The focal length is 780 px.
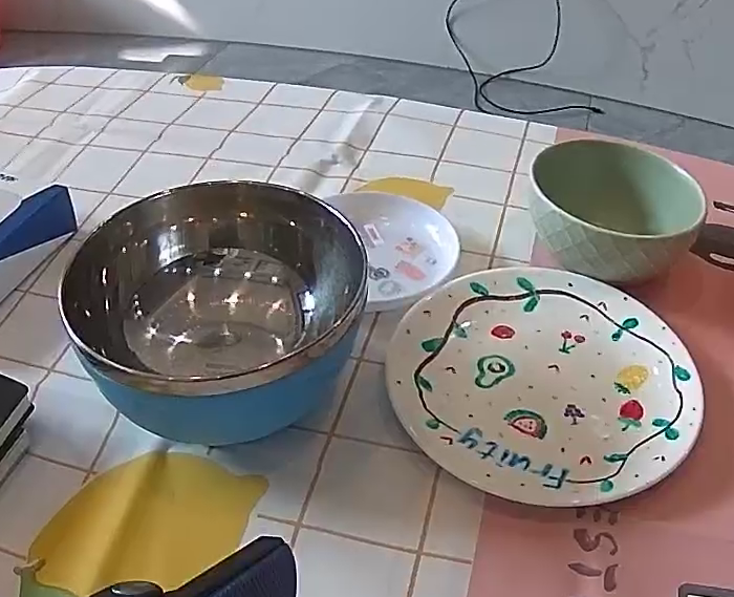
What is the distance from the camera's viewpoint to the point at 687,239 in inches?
14.34

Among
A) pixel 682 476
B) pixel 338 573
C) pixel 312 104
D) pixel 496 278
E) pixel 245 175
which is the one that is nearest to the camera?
pixel 338 573

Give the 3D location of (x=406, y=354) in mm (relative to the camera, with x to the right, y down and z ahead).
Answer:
(17, 25, 348)

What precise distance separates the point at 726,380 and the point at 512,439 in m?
0.119

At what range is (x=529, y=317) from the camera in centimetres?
37.4

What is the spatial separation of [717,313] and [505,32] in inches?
45.18

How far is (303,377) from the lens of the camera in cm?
27.8

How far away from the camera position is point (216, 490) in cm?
30.5

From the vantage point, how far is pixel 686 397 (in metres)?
0.328

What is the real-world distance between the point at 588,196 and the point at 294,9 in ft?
4.058

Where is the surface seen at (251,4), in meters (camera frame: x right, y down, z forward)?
(-0.255, -0.597, 1.523)

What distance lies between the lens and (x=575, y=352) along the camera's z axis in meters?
0.357

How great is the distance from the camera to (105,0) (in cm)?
159.5

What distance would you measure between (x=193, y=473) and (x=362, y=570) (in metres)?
0.081

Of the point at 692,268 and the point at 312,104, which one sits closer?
the point at 692,268

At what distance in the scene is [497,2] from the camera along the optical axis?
4.529ft

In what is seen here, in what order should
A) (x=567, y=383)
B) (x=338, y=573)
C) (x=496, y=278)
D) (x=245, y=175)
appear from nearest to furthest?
(x=338, y=573) → (x=567, y=383) → (x=496, y=278) → (x=245, y=175)

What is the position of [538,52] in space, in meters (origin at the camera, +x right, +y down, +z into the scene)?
(0.311, -0.471, 1.420)

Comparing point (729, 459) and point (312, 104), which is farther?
point (312, 104)

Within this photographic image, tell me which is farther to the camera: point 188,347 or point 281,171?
point 281,171

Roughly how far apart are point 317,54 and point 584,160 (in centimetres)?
122.7

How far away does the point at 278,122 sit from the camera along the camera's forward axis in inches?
20.82

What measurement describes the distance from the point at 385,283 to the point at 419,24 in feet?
3.878
